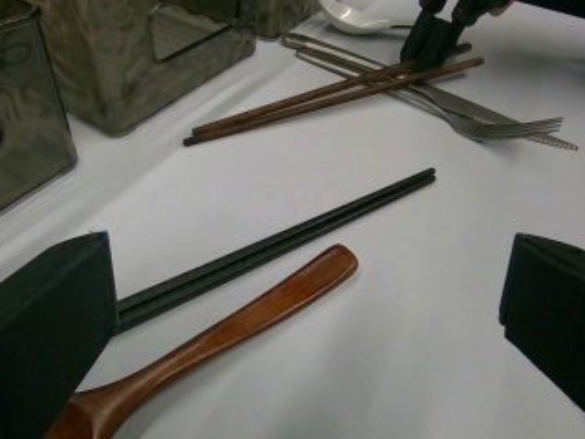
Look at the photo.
Calculate the distance from the wooden spoon seen at 233,324 to pixel 48,161. I need it in inches. Return JSON.
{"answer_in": 4.8}
Estimate how far from the lens the wooden spoon seen at 233,324 is. I need it in inches. Return JSON.
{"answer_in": 6.0}
Depth estimate for pixel 48,161, please. I need it in inches. Return JSON.
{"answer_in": 7.3}
Range to pixel 176,167, in inches? Return JSON.
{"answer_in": 8.4}
So how far away from us is pixel 384,48 in this picture, in inches? Return JSON.
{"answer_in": 13.7}
is the camera less than 5 in away from pixel 573,220
Return JSON.
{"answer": false}
